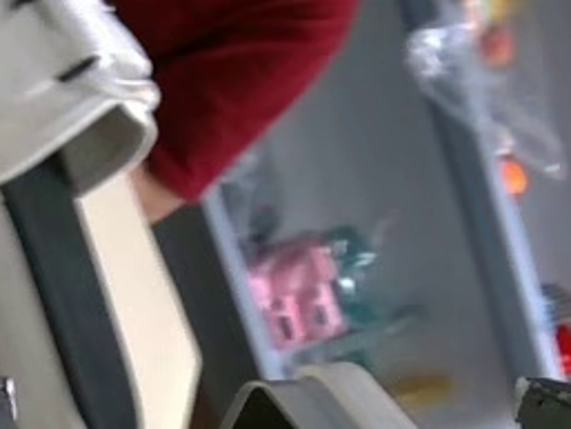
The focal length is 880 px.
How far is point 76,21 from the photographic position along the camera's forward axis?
0.307 m

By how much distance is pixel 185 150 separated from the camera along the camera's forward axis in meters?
0.936

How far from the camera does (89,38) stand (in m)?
0.308

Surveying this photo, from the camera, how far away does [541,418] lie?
0.339 feet

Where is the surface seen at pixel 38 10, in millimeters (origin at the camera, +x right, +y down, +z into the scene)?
(-84, -69, 303)

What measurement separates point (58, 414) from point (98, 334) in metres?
0.050

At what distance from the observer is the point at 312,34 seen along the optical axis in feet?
3.120

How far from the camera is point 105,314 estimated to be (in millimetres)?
369

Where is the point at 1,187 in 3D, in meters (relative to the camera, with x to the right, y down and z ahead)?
(-0.100, -0.010, 0.305)

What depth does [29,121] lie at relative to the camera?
30.1 cm

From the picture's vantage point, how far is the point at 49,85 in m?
0.303

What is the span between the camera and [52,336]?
30.7cm

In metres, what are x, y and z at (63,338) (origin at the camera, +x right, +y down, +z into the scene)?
(-0.080, 0.045, 0.308)
